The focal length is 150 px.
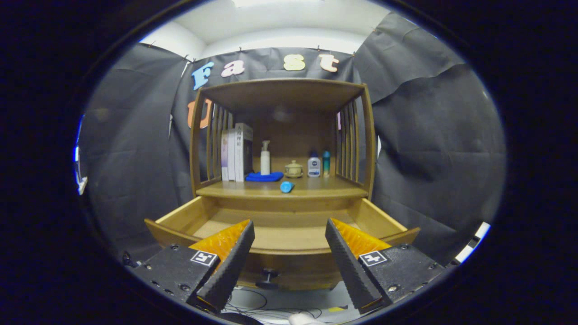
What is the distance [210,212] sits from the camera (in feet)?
1.352

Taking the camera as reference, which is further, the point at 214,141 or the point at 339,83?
the point at 214,141

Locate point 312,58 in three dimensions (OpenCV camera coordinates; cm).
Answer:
(17.3, -107.7, 93.1)

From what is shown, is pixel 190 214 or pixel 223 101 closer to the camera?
pixel 190 214

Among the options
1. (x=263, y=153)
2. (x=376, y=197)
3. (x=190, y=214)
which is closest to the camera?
(x=190, y=214)

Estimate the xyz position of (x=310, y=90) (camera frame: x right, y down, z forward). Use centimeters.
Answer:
(6.0, -29.2, 43.9)

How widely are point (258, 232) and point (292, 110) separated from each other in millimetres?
619

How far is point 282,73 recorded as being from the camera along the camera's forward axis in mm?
954

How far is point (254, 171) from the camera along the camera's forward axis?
70.7 centimetres

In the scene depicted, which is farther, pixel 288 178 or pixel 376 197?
pixel 376 197

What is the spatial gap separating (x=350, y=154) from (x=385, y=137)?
1.741 feet

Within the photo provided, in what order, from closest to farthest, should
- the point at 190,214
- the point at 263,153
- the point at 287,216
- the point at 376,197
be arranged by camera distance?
the point at 190,214
the point at 287,216
the point at 263,153
the point at 376,197

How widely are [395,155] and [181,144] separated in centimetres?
157.5

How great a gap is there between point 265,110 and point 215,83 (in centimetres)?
72.8

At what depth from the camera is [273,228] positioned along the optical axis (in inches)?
15.46

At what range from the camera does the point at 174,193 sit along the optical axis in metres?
0.891

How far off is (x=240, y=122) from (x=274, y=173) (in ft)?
1.140

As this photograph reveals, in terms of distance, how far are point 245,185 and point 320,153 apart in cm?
39.6

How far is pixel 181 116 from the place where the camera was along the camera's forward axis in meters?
0.875

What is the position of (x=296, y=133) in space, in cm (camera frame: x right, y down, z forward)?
(1.6, -17.1, 70.0)

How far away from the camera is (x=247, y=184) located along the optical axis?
525mm

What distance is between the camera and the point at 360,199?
39.9 centimetres

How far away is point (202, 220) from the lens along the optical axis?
0.351 m
